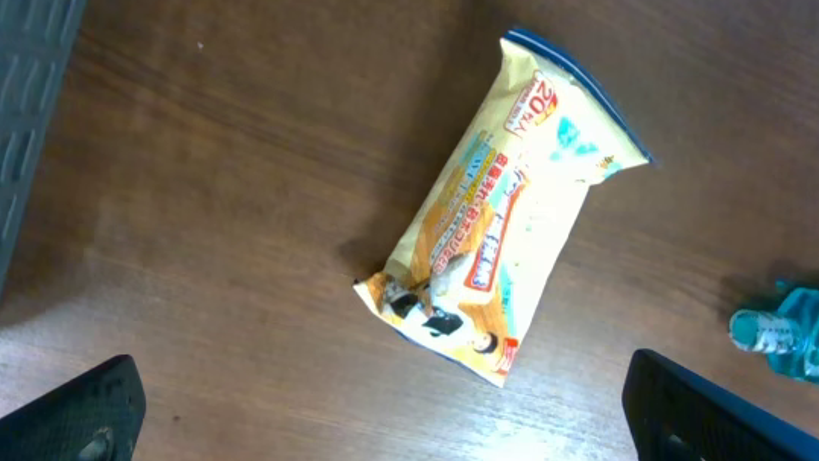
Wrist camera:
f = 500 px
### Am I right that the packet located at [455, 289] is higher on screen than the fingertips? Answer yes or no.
Yes.

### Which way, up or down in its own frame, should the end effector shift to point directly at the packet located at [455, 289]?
Down.

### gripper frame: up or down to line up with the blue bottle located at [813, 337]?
Down.

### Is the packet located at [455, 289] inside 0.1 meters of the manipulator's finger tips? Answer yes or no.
No.

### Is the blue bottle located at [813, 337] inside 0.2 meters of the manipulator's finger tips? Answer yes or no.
No.

